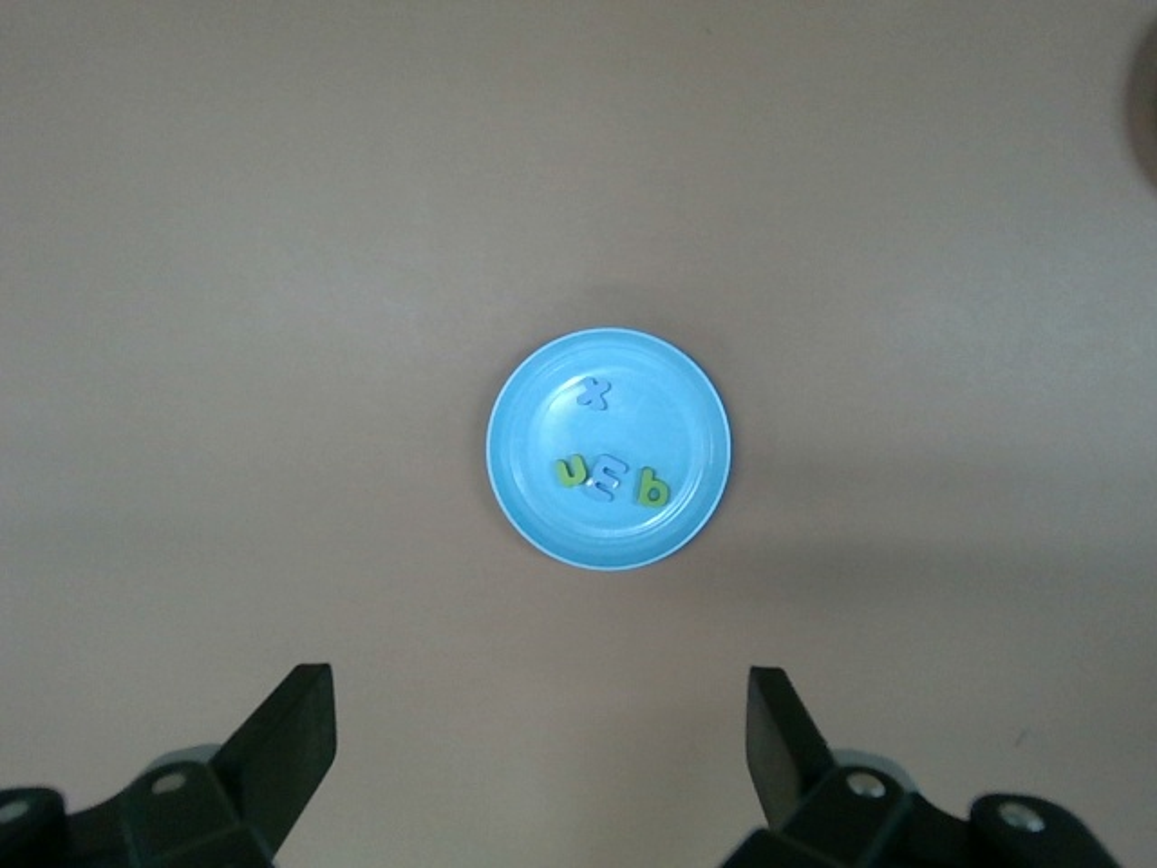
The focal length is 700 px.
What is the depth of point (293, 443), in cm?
61.0
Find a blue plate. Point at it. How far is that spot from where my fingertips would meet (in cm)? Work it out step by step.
Where the fingertips would meet: at (540, 706), depth: about 16.4 cm
Blue plate: at (684, 404), depth: about 58.5 cm
Forward = object depth - fingertip depth = 58.5 - 16.4 = 42.1 cm
Right of the fingertips: about 9.4 cm
Down from the fingertips: about -9.4 cm
Total distance = sqrt(forward^2 + right^2 + down^2) = sqrt(42.1^2 + 9.4^2 + (-9.4)^2) = 44.1 cm
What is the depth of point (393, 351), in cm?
59.8
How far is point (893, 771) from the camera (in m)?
0.613
